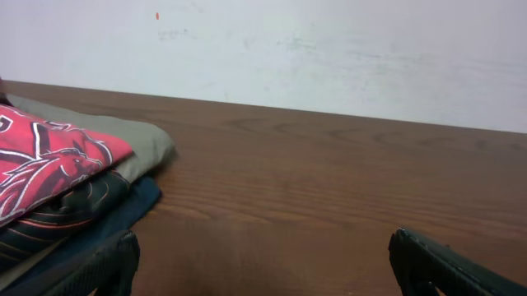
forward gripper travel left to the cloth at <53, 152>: 12.6 cm
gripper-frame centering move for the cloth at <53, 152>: left by 17.6 cm, down by 2.8 cm
